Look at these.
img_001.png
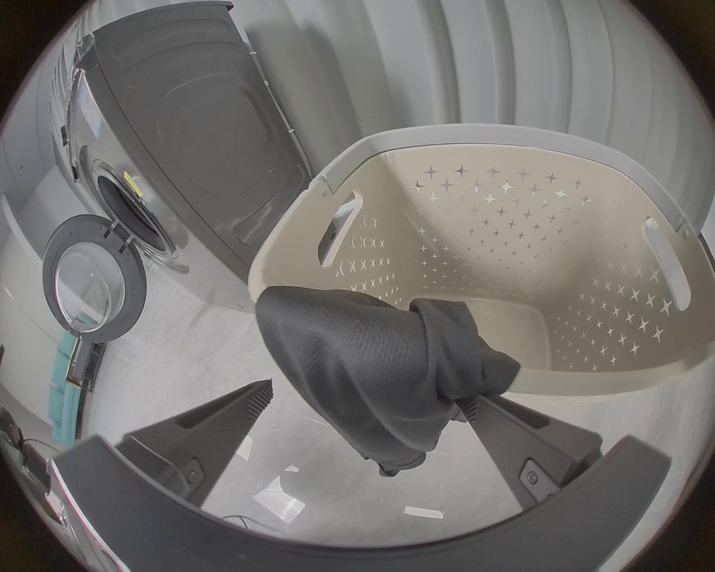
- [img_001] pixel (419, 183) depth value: 24.2 centimetres
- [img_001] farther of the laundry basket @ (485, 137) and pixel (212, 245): Pixel (212, 245)
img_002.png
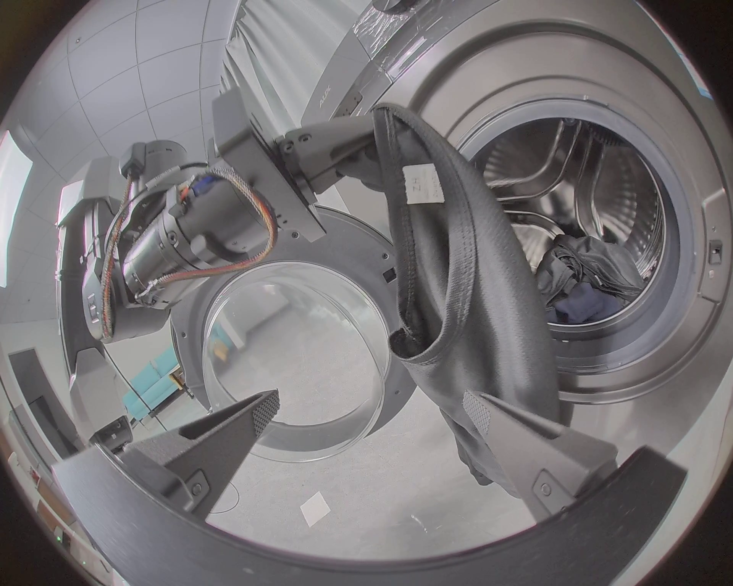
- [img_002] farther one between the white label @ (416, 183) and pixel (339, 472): Pixel (339, 472)
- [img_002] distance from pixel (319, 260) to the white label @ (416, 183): 19.6 centimetres
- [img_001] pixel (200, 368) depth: 53.7 centimetres
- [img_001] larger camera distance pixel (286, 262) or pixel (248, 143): Pixel (248, 143)
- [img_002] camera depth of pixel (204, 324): 25.0 centimetres
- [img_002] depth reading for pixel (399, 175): 9.4 centimetres
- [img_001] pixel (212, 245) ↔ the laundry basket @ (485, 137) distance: 44.5 centimetres
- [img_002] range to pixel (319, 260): 26.6 centimetres
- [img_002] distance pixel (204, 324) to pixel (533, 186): 66.4 centimetres
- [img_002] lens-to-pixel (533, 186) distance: 31.2 centimetres
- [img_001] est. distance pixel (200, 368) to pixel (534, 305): 99.3 centimetres
